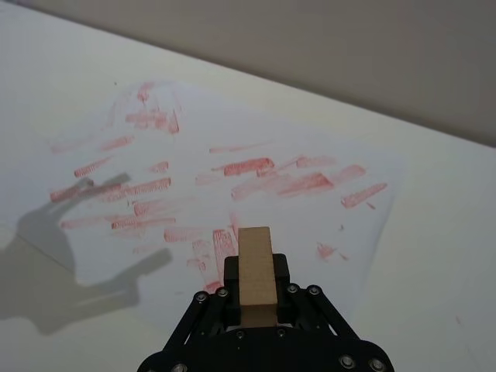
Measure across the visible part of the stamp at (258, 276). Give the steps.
Actual span ≈ 1.8 cm
Opposite edges: (239, 277), (274, 276)
Span in pixels = √((274 − 239)² + (277 − 276)²) = 35 px
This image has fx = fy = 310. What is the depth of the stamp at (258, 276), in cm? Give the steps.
Distance = focal length × actual span / span in pixels = 310 × 1.8 / 35 = 15.9 cm
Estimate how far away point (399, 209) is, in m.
0.22
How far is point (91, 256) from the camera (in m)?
0.22
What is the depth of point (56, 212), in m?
0.24
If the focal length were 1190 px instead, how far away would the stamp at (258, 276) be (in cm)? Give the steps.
Distance = focal length × actual span / span in pixels = 1190 × 1.8 / 35 = 61.2 cm
